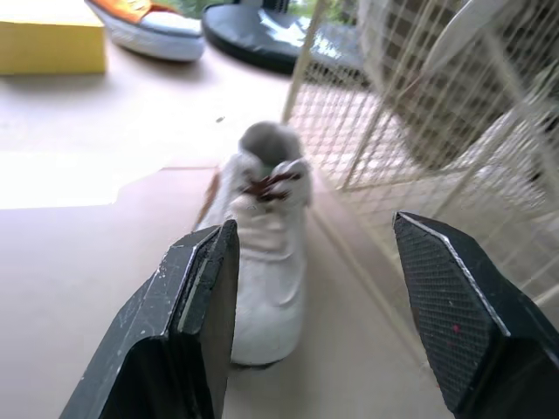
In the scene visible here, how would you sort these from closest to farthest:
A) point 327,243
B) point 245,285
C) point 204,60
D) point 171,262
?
point 171,262
point 245,285
point 327,243
point 204,60

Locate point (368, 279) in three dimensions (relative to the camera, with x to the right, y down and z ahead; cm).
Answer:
(5.9, 5.1, 24.1)

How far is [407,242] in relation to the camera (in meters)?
0.095

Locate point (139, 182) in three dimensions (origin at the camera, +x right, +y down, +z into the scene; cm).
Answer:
(-10.7, -1.9, 25.3)

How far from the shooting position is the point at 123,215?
0.746 ft

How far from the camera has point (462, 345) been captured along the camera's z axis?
65mm

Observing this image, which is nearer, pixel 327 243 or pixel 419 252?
pixel 419 252

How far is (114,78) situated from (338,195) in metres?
0.267

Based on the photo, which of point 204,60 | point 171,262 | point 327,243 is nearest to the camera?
point 171,262

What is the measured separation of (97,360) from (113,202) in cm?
19.7

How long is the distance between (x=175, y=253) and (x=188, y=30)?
416 millimetres

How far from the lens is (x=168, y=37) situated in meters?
0.410

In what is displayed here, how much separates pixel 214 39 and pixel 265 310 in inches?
17.46

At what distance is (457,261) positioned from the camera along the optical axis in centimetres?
6.8

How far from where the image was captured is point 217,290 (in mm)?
68

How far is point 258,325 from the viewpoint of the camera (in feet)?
0.574

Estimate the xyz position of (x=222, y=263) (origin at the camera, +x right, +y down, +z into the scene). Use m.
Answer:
(-0.013, 0.012, 0.073)

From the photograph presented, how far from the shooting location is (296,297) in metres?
0.178

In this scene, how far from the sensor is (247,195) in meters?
0.202

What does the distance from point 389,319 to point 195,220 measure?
14.6cm

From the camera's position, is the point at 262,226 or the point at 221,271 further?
the point at 262,226
